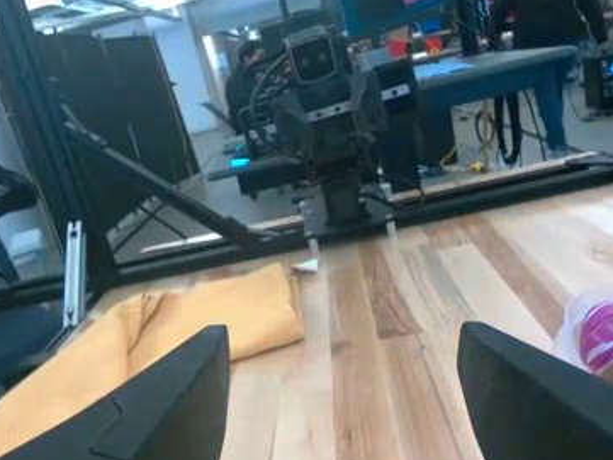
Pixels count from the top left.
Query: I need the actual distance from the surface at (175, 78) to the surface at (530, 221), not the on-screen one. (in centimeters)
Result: Around 517.7 centimeters.
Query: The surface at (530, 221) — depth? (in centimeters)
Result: That's 67.9 centimeters.
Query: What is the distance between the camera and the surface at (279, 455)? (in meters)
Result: Maybe 0.370 meters.
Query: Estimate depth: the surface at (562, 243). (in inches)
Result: 23.6 inches or so.
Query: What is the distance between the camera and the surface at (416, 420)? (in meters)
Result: Close to 0.376 meters.
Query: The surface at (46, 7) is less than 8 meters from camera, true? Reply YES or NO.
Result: YES
